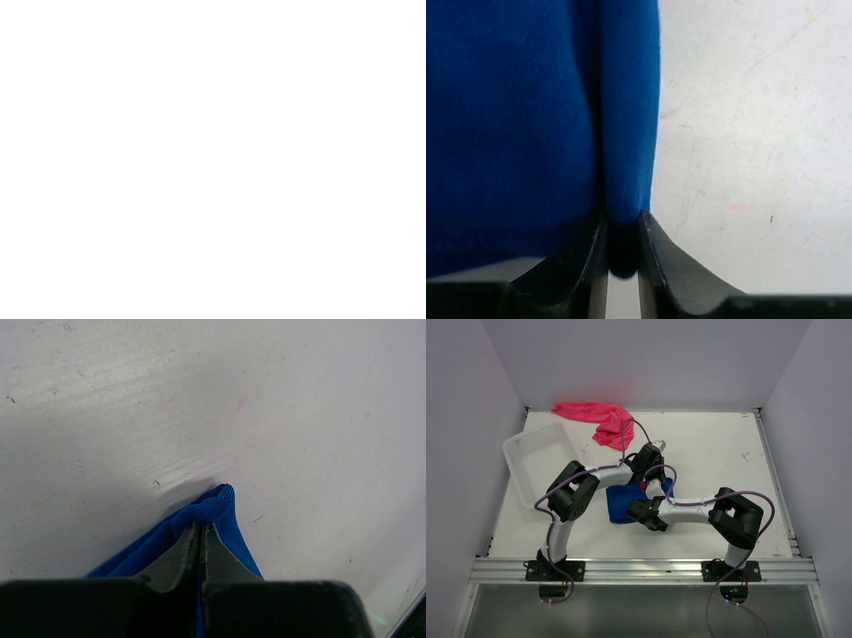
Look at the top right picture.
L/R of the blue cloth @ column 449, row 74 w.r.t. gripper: Left
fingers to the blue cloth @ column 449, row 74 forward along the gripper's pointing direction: 3 cm
